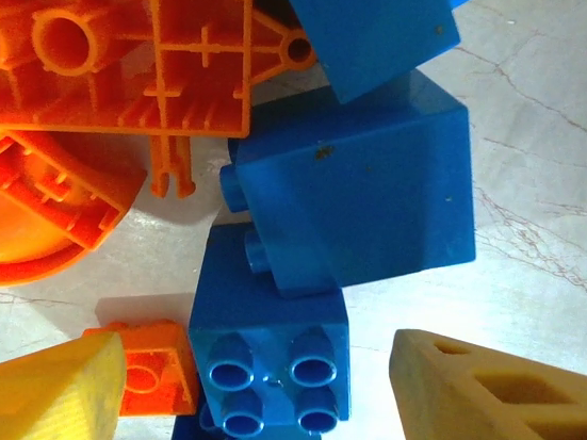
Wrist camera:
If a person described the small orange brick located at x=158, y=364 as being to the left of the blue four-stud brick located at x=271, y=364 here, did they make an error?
No
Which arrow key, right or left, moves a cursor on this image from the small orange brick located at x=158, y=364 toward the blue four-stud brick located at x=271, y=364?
Right
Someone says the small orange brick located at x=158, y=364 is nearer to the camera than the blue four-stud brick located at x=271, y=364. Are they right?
No
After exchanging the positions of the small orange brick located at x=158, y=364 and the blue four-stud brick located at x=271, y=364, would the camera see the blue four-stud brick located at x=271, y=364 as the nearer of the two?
No
